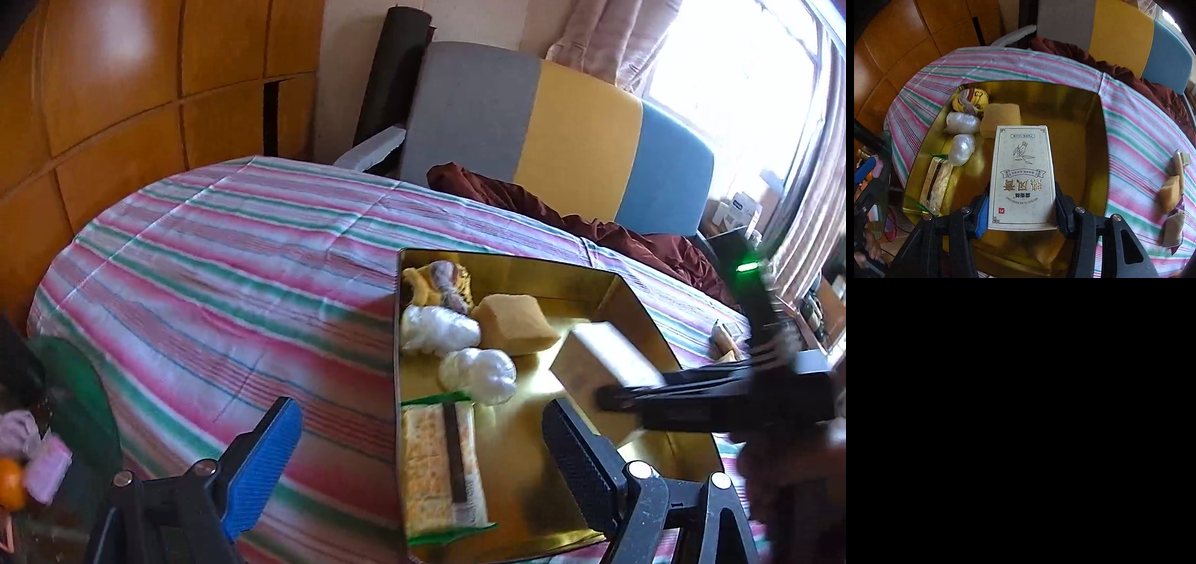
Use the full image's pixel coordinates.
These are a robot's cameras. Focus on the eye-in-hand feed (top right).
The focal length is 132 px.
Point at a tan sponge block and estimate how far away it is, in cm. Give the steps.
Pixel: (1001, 117)
Opposite edges: (981, 121), (1021, 119)
Apparent size = sqrt((1021 - 981)^2 + (121 - 119)^2) = 40 px
True size: about 6.3 cm
Distance from the camera = focal length * true size / apparent size = 132 * 6.3 / 40 = 20.8 cm
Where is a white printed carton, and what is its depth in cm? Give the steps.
Pixel: (1023, 174)
Opposite edges: (990, 178), (1054, 178)
Apparent size = 1054 - 990 = 64 px
True size: about 5.3 cm
Distance from the camera = focal length * true size / apparent size = 132 * 5.3 / 64 = 10.9 cm
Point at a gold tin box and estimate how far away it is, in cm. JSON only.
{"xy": [1092, 132], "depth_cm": 19.0}
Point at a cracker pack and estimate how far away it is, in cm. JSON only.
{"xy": [935, 183], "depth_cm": 17.0}
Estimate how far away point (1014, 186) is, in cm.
10.1
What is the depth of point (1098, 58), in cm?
56.8
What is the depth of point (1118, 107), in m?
0.224
